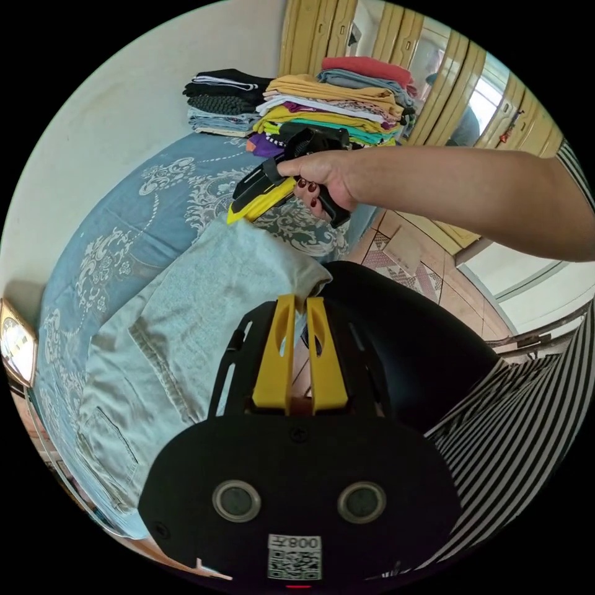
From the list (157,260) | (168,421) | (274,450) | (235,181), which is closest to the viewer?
(274,450)

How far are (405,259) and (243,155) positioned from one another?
5.810ft

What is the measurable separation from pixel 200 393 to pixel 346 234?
2.196 ft

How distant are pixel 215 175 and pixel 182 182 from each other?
18.0cm

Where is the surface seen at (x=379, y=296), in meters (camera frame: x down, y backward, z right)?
(-0.016, -0.377, 0.182)

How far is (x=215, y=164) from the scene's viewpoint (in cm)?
66.6

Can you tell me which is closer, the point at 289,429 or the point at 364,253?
the point at 289,429

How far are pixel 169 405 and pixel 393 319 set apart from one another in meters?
0.57

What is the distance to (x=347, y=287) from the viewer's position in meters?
0.41

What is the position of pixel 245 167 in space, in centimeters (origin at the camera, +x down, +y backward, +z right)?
(-65.7, -66.0, -26.6)

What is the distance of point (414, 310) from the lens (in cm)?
33.8

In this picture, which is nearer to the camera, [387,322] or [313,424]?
[313,424]

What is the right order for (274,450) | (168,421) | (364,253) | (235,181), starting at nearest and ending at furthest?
1. (274,450)
2. (168,421)
3. (235,181)
4. (364,253)

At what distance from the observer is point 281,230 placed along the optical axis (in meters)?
0.53

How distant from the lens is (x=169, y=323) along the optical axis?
0.39 meters

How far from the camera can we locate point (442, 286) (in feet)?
5.42

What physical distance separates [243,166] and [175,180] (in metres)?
0.38

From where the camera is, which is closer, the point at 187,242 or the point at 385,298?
the point at 385,298

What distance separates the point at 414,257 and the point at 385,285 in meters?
1.78

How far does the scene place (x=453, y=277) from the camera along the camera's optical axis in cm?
173.6

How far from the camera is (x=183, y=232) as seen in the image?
20.32 inches

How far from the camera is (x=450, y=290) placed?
5.453ft

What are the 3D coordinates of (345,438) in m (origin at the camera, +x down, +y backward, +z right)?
(0.045, -0.046, 0.015)
